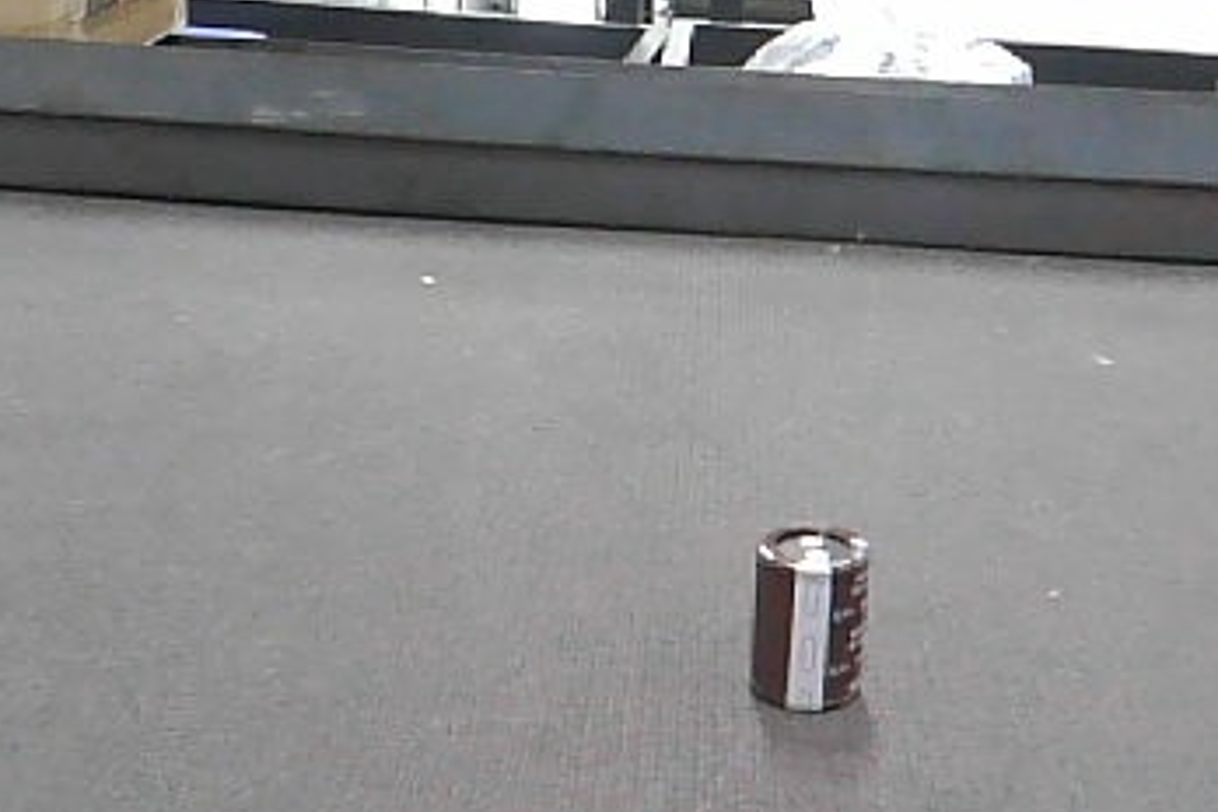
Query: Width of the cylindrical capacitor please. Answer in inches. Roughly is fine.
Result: 1 inch
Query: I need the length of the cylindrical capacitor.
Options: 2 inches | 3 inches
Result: 2 inches
